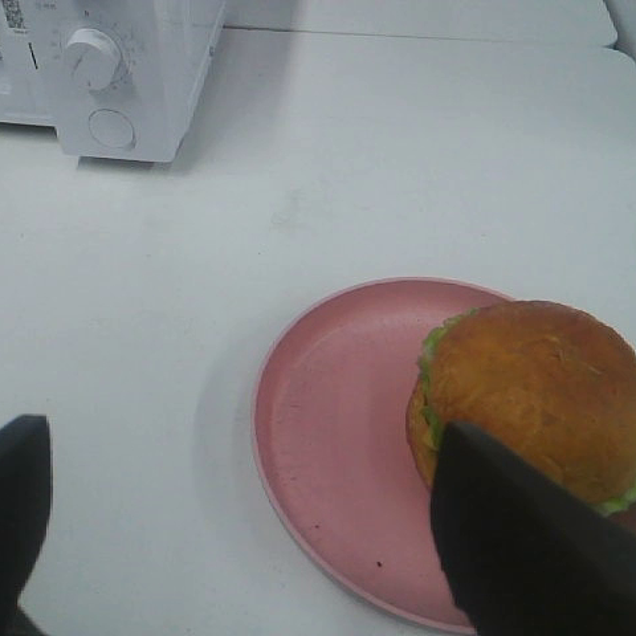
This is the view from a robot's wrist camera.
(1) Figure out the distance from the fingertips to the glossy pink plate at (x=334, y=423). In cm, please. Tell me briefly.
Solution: The separation between the fingertips and the glossy pink plate at (x=334, y=423) measures 27.0 centimeters.
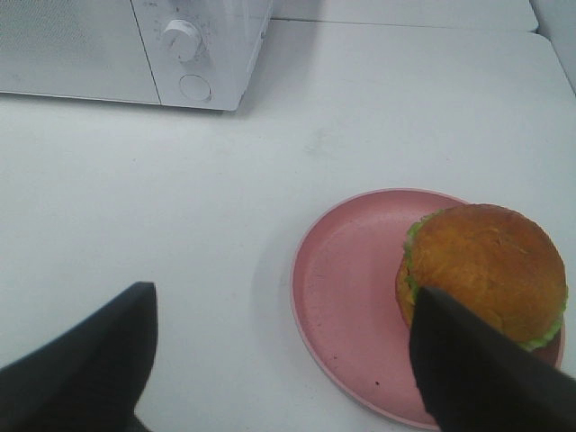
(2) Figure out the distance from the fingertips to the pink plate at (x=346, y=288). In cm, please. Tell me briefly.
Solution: The separation between the fingertips and the pink plate at (x=346, y=288) measures 27.0 centimeters.
